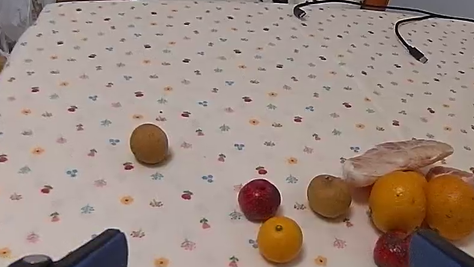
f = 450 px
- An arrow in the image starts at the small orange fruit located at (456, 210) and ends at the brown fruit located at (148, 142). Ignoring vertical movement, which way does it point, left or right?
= left
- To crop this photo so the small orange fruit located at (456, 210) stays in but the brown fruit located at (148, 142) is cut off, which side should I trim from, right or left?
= left
